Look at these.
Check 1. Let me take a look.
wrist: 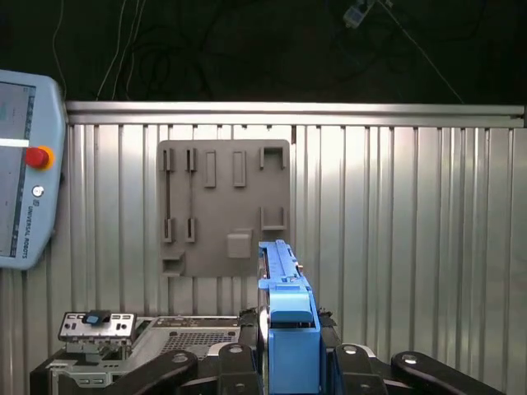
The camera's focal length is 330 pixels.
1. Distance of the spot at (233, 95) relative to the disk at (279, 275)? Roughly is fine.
approx. 1.25 meters
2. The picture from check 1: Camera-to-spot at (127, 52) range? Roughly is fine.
approx. 1.34 meters
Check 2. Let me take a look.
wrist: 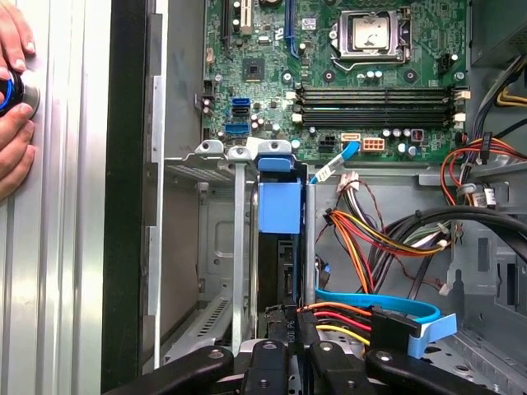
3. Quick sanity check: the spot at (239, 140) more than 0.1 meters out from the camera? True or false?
true
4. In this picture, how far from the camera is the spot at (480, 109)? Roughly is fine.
approx. 0.29 meters
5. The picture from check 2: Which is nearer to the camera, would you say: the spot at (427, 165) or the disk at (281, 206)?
the disk at (281, 206)
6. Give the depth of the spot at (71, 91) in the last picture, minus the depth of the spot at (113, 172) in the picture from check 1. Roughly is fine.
-0.18 meters
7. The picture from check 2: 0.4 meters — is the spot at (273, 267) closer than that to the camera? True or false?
true
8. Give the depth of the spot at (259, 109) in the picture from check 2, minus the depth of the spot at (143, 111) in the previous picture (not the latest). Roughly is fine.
-0.21 meters
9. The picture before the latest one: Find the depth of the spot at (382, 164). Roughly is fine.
approx. 0.53 meters
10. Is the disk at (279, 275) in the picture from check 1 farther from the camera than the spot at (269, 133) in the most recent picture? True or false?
false
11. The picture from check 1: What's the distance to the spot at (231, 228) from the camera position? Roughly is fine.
approx. 0.52 meters
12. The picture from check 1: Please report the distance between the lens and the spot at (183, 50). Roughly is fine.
approx. 1.33 meters
